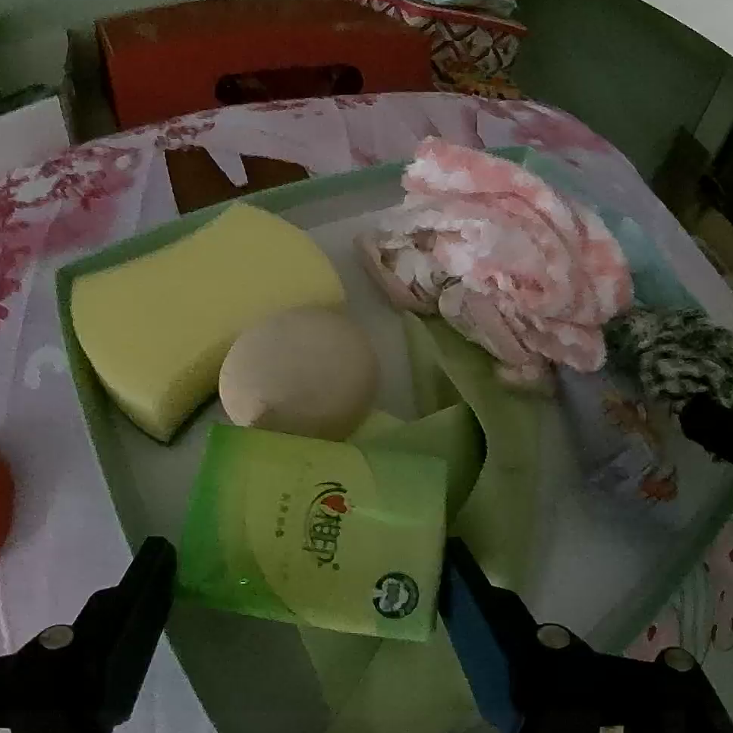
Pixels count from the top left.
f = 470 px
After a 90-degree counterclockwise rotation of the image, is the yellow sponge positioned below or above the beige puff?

Below

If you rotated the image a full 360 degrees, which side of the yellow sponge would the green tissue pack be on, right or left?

Right

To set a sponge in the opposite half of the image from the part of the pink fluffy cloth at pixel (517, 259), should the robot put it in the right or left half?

Left

